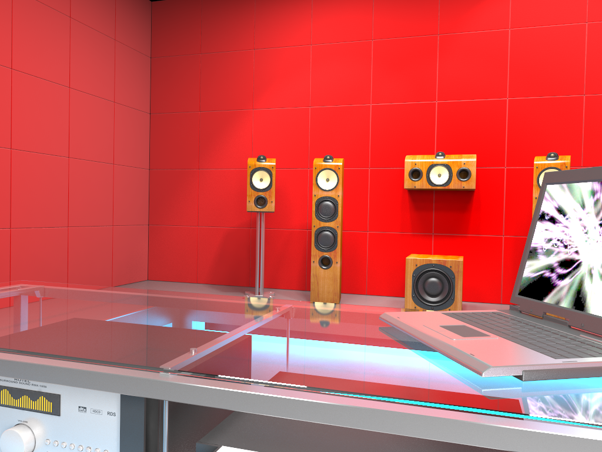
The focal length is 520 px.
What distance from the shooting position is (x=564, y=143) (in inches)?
145

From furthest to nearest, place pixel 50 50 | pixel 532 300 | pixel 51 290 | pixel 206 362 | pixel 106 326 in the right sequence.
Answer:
pixel 50 50, pixel 51 290, pixel 532 300, pixel 106 326, pixel 206 362

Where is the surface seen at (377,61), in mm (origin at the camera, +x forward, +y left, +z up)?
(4067, -594, 1282)

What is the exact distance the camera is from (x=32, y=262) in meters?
3.46

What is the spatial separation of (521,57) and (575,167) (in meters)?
0.87

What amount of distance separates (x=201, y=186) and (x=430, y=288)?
2.20m

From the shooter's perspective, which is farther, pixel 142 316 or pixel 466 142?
pixel 466 142

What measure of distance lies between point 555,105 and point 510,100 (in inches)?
11.8

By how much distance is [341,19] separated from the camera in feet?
13.6

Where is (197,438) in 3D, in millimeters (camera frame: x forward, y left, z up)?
(836, 165, -341)

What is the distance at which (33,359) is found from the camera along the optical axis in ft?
2.38

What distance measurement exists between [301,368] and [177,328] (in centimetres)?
30

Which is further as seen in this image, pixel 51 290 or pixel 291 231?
pixel 291 231

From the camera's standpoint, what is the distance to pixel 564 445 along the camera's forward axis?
511 millimetres

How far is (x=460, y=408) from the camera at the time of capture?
540 mm

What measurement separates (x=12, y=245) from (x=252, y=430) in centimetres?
310

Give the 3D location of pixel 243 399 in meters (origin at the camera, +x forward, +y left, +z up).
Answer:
(0.61, 0.07, -0.20)

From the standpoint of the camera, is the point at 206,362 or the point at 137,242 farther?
the point at 137,242

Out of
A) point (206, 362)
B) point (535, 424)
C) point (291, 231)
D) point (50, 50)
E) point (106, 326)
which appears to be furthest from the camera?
point (291, 231)

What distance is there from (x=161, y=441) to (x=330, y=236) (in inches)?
116

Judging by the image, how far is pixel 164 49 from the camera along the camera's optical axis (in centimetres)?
463

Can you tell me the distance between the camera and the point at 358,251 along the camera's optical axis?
4138 millimetres

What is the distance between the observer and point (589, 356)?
0.67 m
